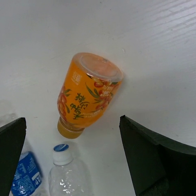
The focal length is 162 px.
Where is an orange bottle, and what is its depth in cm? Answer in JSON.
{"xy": [87, 93], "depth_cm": 17.2}
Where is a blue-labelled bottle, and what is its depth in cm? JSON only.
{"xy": [25, 178], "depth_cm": 30.8}
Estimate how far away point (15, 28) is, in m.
0.282
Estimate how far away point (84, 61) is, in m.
0.180
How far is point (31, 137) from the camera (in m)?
0.334
